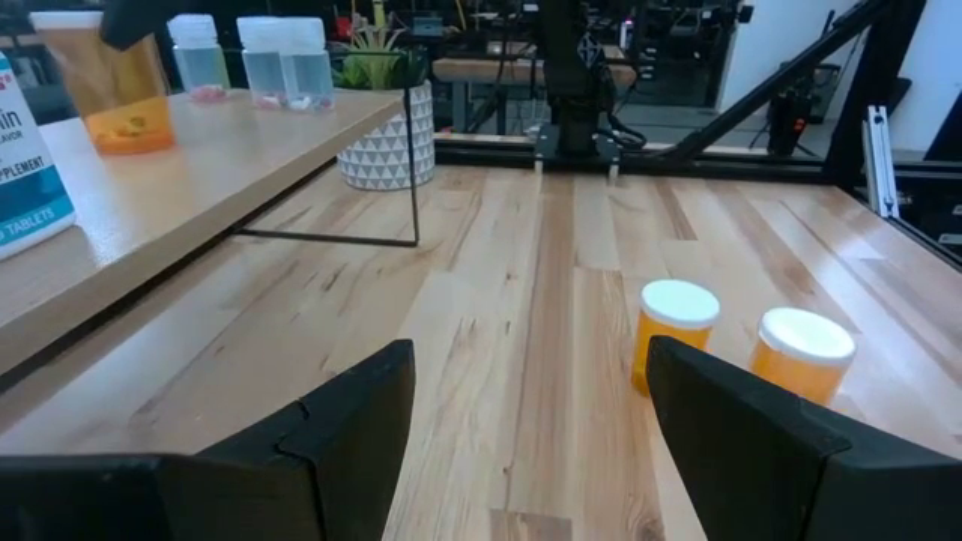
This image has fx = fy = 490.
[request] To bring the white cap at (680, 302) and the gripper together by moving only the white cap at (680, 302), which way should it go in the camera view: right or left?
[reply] Left
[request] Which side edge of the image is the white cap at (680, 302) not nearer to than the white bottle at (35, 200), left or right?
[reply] Left
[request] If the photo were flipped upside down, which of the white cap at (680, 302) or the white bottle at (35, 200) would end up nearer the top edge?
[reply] The white cap
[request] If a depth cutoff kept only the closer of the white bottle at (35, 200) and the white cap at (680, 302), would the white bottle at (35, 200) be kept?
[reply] Yes
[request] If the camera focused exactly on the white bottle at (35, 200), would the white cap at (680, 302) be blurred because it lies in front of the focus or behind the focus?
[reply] Behind the focus
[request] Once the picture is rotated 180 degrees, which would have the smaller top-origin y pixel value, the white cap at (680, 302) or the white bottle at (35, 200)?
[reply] The white cap
